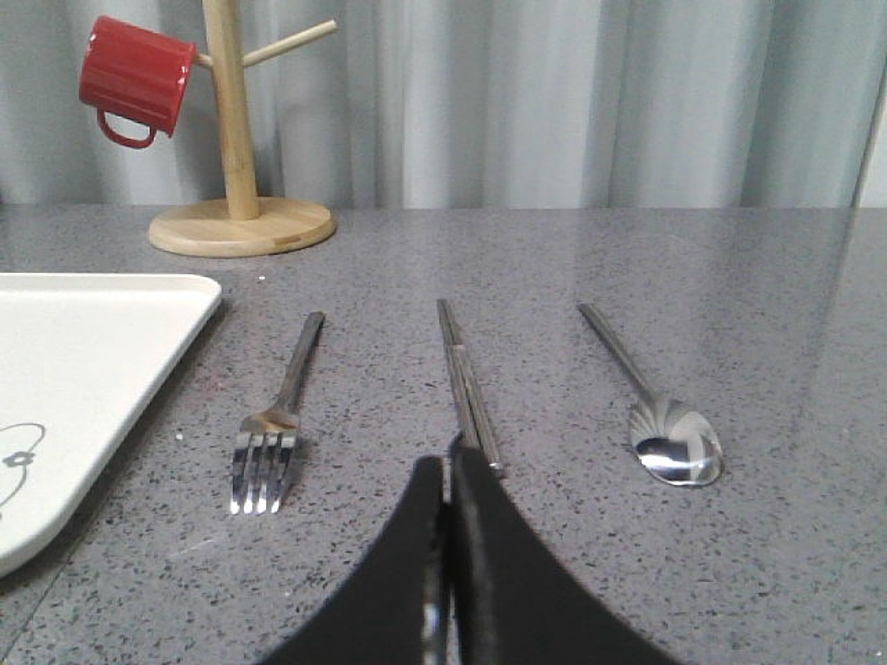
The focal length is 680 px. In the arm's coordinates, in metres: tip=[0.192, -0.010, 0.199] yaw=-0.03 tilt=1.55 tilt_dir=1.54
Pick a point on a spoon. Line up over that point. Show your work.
Spoon: pixel (675, 444)
Going straight down, the gripper lands: below the picture
Error right in the picture ≈ 0.094 m
Error up in the picture ≈ 0.156 m
Picture right, in the arm's axes = (cos(yaw), sin(yaw)) = (cos(-0.03), sin(-0.03)) = (1.000, -0.030)
Picture up, in the arm's axes = (-sin(yaw), cos(yaw)) = (0.030, 1.000)
Move = error right * picture right + error up * picture up = 0.094 * (1.000, -0.030) + 0.156 * (0.030, 1.000) = (0.099, 0.153) m
Target = tip + move = (0.192, -0.010) + (0.099, 0.153) = (0.291, 0.143) m
Distance to move = sqrt(0.099^2 + 0.153^2) = 0.182 m
Lined up to begin with (within 0.02 m)? 0.182 >= 0.02, so no
